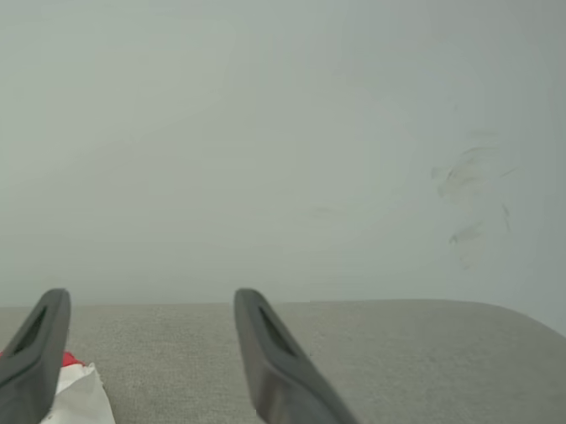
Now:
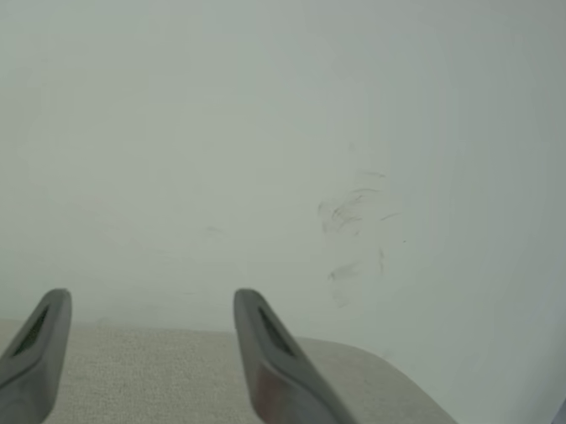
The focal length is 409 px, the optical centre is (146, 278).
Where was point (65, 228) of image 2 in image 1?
[187, 224]
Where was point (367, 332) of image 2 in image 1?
[500, 291]
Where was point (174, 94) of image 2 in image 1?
[275, 89]
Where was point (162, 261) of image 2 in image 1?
[278, 243]
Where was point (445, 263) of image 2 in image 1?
out of view
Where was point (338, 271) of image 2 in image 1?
[460, 232]
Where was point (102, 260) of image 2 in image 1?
[222, 249]
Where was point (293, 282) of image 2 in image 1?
[413, 248]
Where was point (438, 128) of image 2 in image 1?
[553, 72]
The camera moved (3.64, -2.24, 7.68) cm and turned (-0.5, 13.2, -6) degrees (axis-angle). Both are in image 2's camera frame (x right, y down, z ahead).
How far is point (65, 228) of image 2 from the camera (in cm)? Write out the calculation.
Same point in image 1: (187, 224)
Lens distortion: small
Without the rotation = (187, 224) rotated by (0.5, -13.2, 6) degrees = (98, 220)
Disparity in x = 98 - 65 = 33 px
Pixels from centre = 98 - 146 = -48 px
Depth = (focal length * move right - pixels from centre * move ahead) / disparity = (409 * 3.64 - (-48) * 7.68) / 33 = (1488.76 - (-368.64)) / 33 = 1857.4 / 33 = 56.3 cm
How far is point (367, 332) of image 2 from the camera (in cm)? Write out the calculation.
Same point in image 1: (500, 291)
Lens distortion: too large to triangulate
Depth by eye: about 65.8 cm
